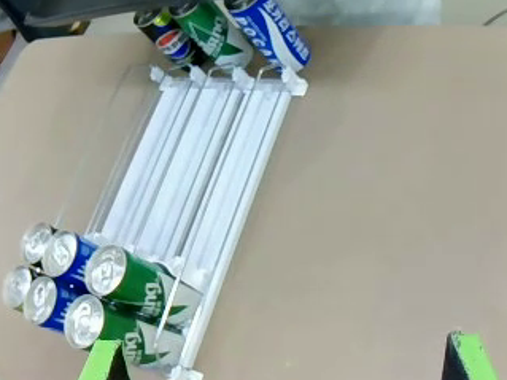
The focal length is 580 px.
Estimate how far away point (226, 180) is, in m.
0.686
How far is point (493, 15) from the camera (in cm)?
173.3
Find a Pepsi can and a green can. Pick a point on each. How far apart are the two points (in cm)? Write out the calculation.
Pepsi can: at (156, 24), depth ~ 72.4 cm
Green can: at (134, 283), depth ~ 52.5 cm
Difference across the image ~ 29.8 cm
Depth difference = 72.4 - 52.5 = 19.9 cm
Total distance = sqrt(difference across the image**2 + depth difference**2) = sqrt(29.8**2 + 19.9**2) = 35.8 cm
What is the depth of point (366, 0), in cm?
80.7
